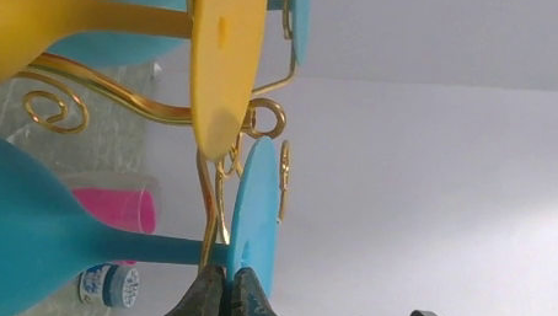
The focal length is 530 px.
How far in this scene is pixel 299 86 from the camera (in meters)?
1.01

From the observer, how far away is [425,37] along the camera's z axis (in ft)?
2.75

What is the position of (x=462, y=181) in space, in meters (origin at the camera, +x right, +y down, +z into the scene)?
(0.317, 0.042, 0.932)

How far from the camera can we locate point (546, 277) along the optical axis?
0.88 metres

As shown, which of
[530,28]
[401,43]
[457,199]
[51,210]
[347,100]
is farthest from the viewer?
[347,100]

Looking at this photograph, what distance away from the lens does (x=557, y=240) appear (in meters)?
0.89

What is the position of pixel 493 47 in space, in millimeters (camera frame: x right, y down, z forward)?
(327, -168, 845)

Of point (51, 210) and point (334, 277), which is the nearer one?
point (51, 210)

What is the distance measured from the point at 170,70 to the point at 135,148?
19.8cm

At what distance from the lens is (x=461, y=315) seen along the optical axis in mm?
875

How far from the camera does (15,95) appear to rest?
1.931 ft

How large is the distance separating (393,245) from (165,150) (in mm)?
456

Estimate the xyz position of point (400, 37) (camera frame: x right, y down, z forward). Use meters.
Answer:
(0.185, -0.183, 0.845)

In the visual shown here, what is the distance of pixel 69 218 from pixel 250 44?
0.264ft

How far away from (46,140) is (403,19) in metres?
0.53

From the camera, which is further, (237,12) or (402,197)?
(402,197)

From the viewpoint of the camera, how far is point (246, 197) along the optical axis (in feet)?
0.47

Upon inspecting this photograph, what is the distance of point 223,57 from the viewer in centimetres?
15.3

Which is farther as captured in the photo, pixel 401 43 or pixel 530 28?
pixel 401 43

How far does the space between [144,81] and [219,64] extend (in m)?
0.84

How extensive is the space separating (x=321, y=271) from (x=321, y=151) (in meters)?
0.21

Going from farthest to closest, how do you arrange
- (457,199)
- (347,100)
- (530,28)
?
(347,100), (457,199), (530,28)

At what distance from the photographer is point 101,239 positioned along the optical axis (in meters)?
0.16
